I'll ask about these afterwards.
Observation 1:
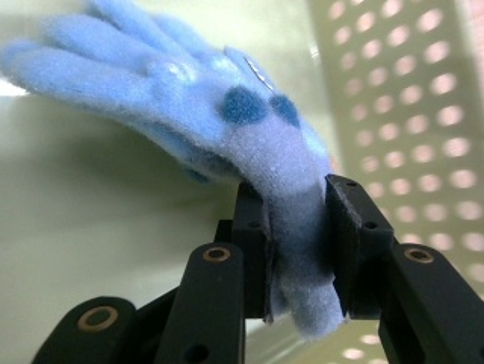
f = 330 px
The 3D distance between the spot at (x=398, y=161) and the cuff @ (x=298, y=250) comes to 0.110 metres.
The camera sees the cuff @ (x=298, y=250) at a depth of 0.086 metres.
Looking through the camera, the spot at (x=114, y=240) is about 0.131 metres away.
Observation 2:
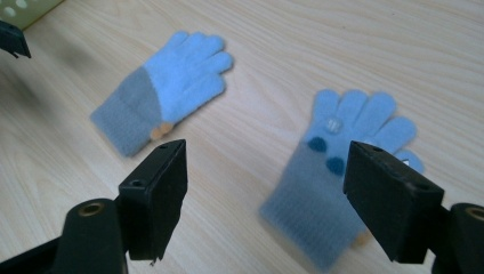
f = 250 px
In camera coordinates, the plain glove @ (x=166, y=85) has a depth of 0.220 metres.
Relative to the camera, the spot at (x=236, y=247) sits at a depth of 0.172 metres.
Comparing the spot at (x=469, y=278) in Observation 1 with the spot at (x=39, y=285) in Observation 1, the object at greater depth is the spot at (x=469, y=278) in Observation 1.
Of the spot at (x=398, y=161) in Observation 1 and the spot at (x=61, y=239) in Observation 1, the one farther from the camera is the spot at (x=398, y=161) in Observation 1.
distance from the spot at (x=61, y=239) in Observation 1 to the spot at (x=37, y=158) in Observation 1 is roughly 0.029 metres
